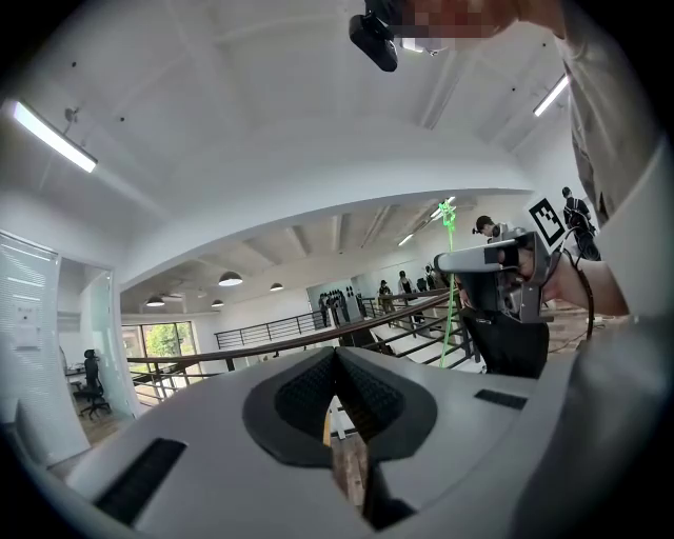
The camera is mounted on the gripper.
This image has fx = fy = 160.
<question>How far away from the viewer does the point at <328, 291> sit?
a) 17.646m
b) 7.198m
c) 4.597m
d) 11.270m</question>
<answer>b</answer>
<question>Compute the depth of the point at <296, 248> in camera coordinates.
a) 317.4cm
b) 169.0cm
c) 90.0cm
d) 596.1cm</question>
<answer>d</answer>
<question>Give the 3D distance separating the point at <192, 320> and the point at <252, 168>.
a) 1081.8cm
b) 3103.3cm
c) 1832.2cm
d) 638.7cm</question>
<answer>d</answer>
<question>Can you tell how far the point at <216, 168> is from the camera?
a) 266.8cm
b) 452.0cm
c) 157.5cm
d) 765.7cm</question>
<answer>c</answer>
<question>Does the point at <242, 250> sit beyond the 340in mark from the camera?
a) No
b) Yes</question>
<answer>a</answer>
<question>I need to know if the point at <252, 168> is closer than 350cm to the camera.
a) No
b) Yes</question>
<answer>b</answer>
